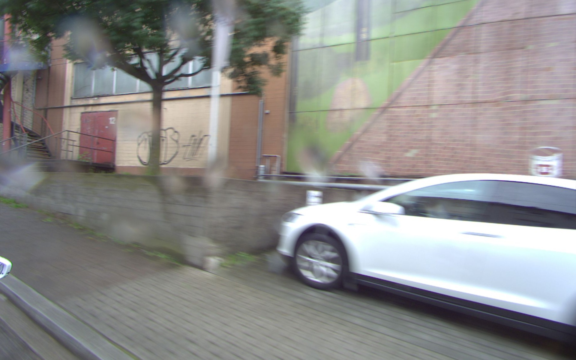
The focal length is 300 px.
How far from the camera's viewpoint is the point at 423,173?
9709 mm

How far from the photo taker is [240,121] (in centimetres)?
1189

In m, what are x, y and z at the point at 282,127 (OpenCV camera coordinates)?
(-0.27, -2.23, 11.23)

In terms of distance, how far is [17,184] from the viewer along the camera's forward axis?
8.29 metres

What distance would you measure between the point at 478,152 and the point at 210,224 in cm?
871

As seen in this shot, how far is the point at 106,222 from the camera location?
561 centimetres

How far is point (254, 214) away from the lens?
505 centimetres

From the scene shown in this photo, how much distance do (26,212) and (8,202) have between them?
145 cm

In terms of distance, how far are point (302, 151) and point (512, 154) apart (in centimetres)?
663

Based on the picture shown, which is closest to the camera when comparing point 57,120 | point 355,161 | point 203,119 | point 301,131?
point 355,161

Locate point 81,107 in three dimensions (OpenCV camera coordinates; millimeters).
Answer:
(-10587, -3962, 15107)

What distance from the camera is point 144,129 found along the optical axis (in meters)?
13.6

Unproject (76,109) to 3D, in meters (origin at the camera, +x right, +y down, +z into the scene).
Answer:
(-10.90, -3.85, 15.14)

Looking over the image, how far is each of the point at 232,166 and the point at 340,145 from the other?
4359 mm

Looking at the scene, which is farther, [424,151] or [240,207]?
[424,151]

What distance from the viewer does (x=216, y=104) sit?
16.0 feet

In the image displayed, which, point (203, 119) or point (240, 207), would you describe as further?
point (203, 119)

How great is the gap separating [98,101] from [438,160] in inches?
611

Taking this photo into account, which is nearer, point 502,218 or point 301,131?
point 502,218

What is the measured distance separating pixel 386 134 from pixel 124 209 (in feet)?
27.0

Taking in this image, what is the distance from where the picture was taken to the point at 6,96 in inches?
543

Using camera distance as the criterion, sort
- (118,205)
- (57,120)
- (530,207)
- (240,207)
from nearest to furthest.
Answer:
(530,207), (240,207), (118,205), (57,120)

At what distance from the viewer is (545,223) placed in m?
2.81
